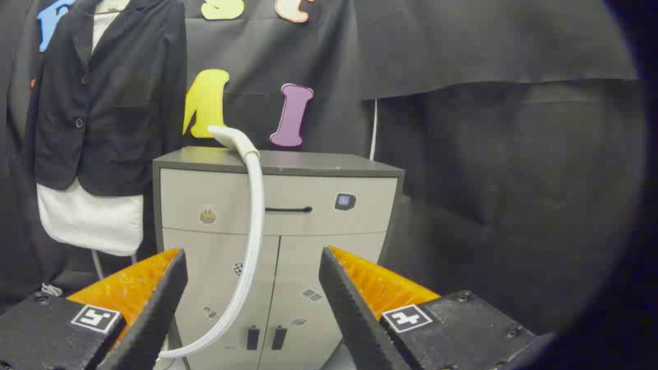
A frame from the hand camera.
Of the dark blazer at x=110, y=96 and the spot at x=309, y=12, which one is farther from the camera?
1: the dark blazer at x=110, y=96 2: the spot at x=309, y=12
2
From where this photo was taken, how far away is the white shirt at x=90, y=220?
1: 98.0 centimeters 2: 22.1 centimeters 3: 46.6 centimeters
3
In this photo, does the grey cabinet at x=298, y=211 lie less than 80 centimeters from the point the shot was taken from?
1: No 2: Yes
2
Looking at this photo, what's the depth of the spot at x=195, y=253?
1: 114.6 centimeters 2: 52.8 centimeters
2
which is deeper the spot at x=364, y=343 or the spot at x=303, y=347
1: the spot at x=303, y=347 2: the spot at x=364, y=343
1
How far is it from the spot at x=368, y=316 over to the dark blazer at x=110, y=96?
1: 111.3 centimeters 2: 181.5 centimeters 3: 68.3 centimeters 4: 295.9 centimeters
3
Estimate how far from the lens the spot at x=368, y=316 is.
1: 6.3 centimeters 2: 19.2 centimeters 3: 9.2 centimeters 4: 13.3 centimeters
3
